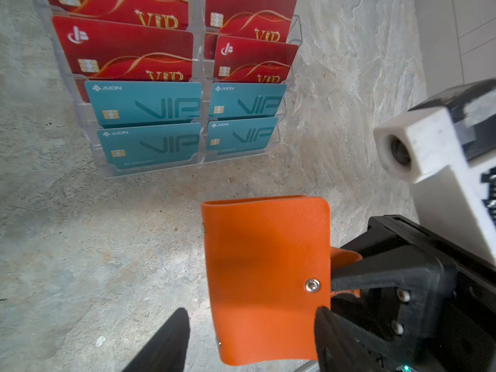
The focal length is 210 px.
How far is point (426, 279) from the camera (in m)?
0.110
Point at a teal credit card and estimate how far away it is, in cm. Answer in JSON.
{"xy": [128, 104], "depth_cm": 17.2}
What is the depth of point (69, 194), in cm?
19.6
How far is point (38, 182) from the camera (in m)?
0.187
